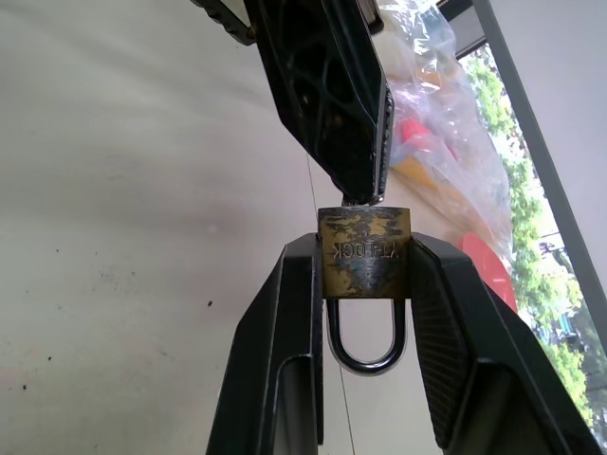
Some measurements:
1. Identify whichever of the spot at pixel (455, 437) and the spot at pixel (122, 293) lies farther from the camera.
The spot at pixel (122, 293)
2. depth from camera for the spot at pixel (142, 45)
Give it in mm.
262 mm
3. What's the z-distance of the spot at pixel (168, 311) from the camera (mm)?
198 mm
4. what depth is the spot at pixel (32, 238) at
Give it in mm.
166 mm
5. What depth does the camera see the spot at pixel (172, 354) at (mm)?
191 mm
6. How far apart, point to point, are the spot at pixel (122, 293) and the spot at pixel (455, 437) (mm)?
166 mm
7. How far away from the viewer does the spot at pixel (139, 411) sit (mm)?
169 mm
